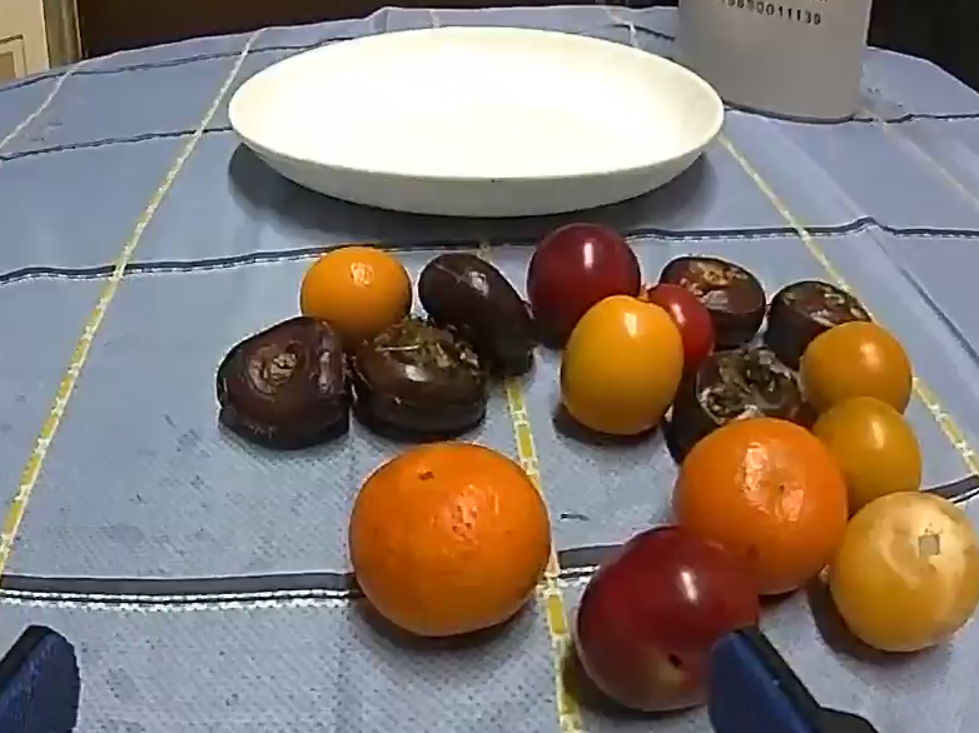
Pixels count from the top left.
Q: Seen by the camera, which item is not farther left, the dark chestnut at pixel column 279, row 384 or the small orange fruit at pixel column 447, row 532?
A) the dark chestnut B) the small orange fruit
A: B) the small orange fruit
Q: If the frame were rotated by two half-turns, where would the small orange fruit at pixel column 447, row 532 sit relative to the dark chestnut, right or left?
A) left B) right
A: B) right
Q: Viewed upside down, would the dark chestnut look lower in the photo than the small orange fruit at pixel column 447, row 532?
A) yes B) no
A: A) yes
